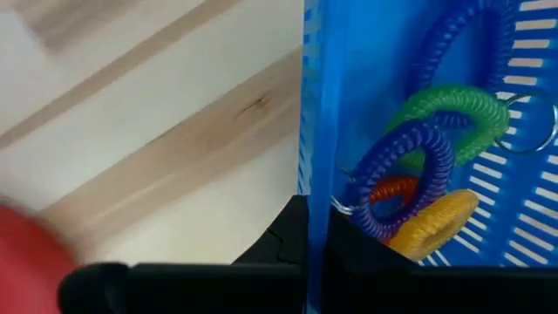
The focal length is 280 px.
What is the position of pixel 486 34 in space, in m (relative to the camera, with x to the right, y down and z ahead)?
(0.114, -0.068, 0.154)

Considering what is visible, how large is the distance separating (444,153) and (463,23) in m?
0.07

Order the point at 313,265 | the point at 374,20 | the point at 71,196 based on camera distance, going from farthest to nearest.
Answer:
the point at 71,196, the point at 374,20, the point at 313,265

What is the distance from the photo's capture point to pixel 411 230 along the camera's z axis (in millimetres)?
126

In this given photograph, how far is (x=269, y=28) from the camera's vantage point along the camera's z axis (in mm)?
153

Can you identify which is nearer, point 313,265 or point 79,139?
point 313,265

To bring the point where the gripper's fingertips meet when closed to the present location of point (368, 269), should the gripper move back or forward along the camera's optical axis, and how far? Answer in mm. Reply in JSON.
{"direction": "back", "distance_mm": 53}

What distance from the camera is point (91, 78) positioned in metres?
0.15

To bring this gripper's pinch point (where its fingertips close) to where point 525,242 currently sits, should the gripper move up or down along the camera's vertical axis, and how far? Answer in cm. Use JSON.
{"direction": "down", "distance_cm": 2.8}

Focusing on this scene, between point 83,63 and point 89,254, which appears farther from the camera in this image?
point 89,254

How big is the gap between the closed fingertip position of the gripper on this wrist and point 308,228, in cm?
3.2

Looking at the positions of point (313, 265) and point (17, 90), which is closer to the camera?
point (313, 265)

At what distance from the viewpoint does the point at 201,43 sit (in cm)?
15.2

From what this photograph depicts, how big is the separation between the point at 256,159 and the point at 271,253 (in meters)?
0.11

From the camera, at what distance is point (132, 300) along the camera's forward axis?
0.04m

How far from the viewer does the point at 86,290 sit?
0.04 metres

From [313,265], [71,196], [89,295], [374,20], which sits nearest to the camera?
[89,295]

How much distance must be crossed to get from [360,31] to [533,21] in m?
0.09

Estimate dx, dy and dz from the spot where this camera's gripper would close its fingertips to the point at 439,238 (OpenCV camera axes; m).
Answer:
(0.062, 0.017, 0.019)

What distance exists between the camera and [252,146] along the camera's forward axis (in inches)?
6.69

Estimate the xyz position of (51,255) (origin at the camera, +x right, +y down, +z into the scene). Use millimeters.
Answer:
(-132, 55, 162)

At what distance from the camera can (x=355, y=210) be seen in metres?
0.13

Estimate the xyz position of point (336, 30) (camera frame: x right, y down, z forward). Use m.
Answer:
(0.013, -0.029, 0.064)

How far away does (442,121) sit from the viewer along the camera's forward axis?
0.479 ft

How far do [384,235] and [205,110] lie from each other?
116 mm

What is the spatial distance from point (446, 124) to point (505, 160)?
0.05 meters

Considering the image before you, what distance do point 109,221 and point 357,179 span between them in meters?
0.15
